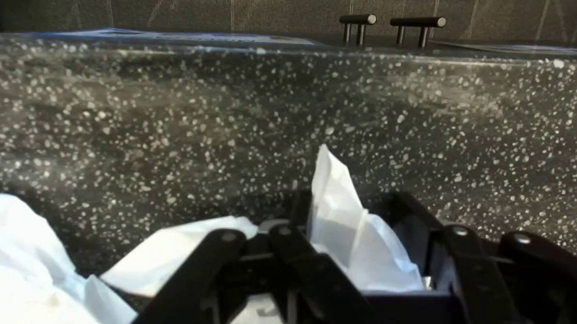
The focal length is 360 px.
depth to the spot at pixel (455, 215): 172 mm.
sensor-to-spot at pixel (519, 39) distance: 942 mm.
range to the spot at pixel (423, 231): 140 mm.
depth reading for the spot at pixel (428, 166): 161 mm.
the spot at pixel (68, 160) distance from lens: 151 mm.
